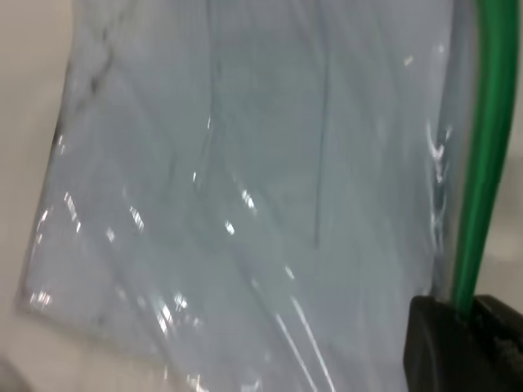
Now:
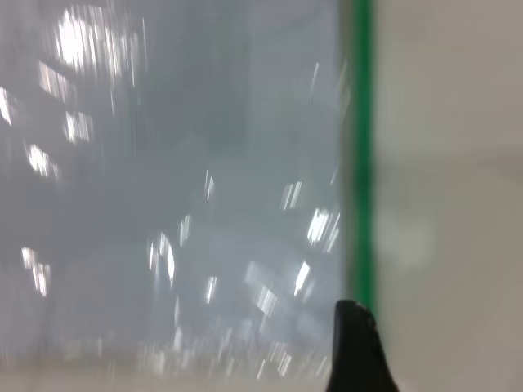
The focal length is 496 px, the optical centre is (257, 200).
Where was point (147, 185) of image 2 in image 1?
[250, 118]
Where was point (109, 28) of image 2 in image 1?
out of view
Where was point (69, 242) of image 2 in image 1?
[157, 176]
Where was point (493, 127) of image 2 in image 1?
out of view
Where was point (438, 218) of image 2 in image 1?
out of view
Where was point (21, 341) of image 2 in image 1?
[97, 277]
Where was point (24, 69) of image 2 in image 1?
out of view
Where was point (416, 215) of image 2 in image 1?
out of view
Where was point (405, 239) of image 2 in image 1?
out of view
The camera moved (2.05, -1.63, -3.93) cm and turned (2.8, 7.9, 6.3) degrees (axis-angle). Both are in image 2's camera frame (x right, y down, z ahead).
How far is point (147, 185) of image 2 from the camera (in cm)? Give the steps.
Same point in image 1: (250, 118)
Lens distortion: small
Without the rotation = (250, 118) rotated by (-2.8, -7.9, -6.3) degrees = (174, 147)
Shift in y = 147 - 185 = -38 px
Pixels from centre = 147 - 200 = -53 px
Depth = (focal length * move down - pixels from centre * move ahead) / shift = (496 * (-1.63) - (-53) * (-3.93)) / (-38) = (-808.48 - 208.29) / (-38) = -1016.77 / (-38) = 26.8 cm
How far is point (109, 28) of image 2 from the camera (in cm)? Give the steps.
Same point in image 1: out of view, so can't triangulate
Depth ≈ 26.2 cm
